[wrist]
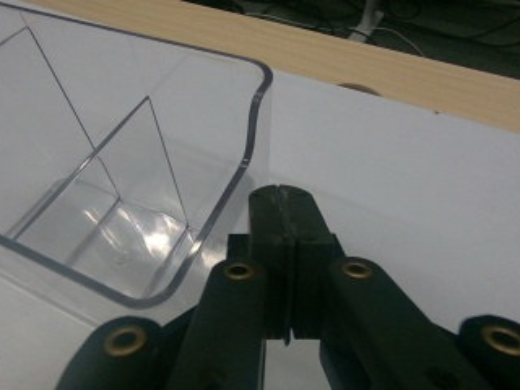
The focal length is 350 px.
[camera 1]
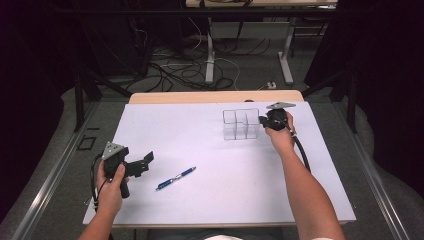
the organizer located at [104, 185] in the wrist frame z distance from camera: 8 inches.
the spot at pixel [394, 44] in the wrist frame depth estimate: 55 inches.
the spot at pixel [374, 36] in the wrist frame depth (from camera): 56 inches.
